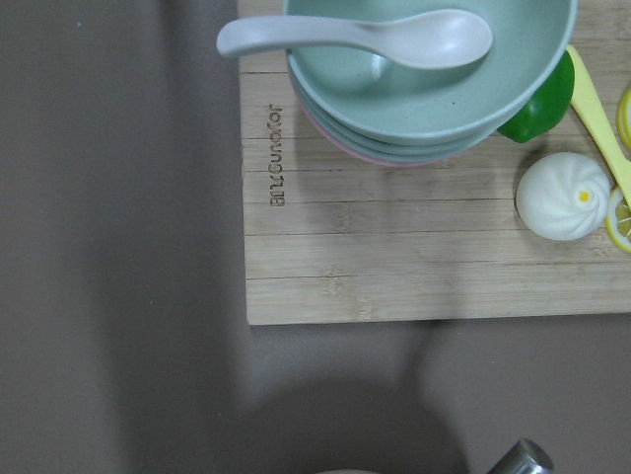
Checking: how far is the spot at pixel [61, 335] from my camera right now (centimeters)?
The camera is 32.8 centimeters from the spot at pixel [61, 335].
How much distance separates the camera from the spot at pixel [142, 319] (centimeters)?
Around 32.9 centimeters.
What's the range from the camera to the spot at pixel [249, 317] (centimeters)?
32.0 centimeters.
